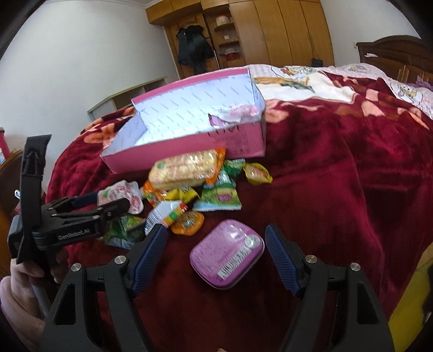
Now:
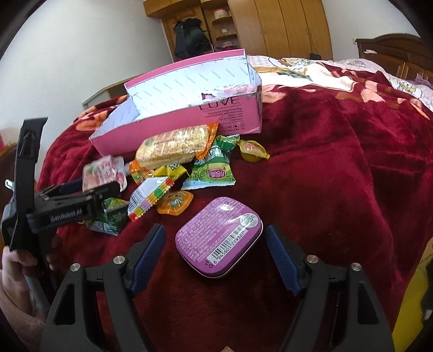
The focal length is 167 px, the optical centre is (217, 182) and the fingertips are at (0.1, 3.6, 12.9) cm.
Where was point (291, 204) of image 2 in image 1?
[289, 226]
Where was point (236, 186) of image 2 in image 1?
[241, 210]
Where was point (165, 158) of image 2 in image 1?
[177, 181]
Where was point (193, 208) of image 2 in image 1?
[204, 230]
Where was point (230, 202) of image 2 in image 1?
[236, 225]
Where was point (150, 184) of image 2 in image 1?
[166, 207]
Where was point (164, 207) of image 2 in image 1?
[178, 227]
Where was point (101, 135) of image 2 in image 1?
[112, 154]
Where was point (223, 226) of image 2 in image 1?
[230, 246]
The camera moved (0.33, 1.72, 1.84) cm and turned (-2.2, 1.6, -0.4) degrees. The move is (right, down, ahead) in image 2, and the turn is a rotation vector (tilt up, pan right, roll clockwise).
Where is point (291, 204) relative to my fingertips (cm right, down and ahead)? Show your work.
In image 1: (289, 226)
Lens distortion: too large to triangulate
Estimated depth ≈ 11.8 cm
Right of the camera ≈ 5.7 cm
Down from the camera ≈ 1.7 cm
From the fingertips = (right, down, depth) - fingertips = (5.7, 1.7, 11.8) - (0.1, 3.6, 12.9) = (5.6, -1.9, -1.1) cm
Between the fingers? no
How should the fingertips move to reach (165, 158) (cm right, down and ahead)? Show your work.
In image 1: (177, 181)
Lens distortion: too large to triangulate
Estimated depth ≈ 16.8 cm
Right of the camera ≈ -5.4 cm
Down from the camera ≈ -2.5 cm
From the fingertips = (right, down, depth) - fingertips = (-5.4, -2.5, 16.8) - (0.1, 3.6, 12.9) = (-5.5, -6.1, 3.9) cm
Between the fingers? no
